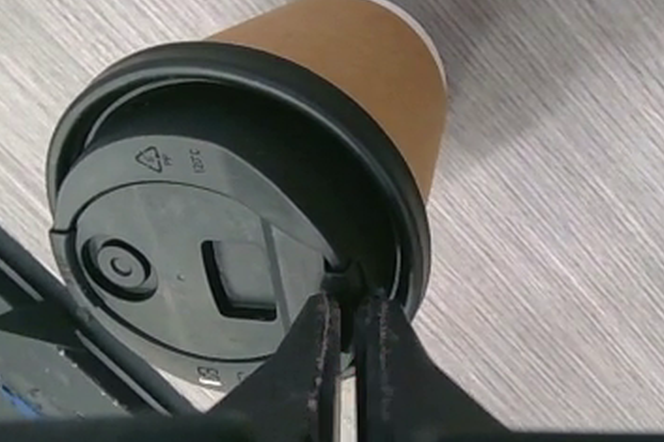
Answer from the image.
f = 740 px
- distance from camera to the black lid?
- ~13.9 centimetres
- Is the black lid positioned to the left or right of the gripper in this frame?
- Left
